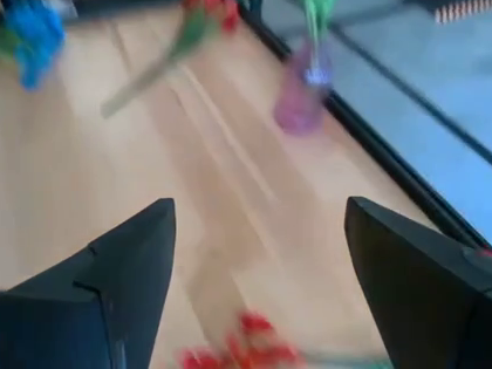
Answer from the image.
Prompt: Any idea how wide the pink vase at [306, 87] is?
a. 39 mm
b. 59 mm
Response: b.

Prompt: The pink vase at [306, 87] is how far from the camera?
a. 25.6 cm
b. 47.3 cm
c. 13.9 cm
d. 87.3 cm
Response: b.

